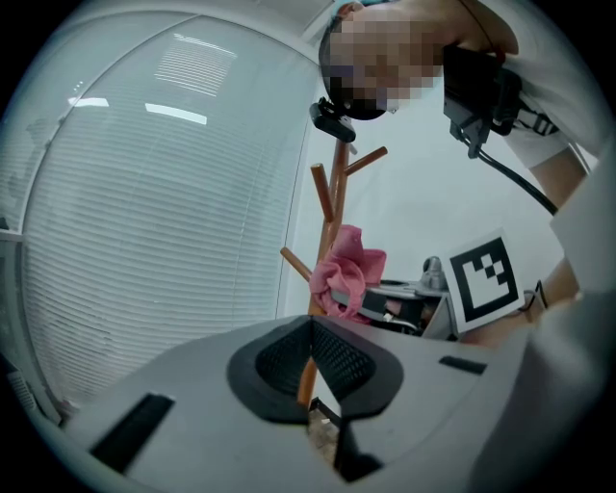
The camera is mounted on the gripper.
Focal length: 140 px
Depth estimate for the spot at (360, 252), please.

0.136 meters

The pink cloth seen at (346, 272) is how far from the camera?

0.137 meters

How far off is the spot at (239, 283) from whoever took this picture?

0.420 meters

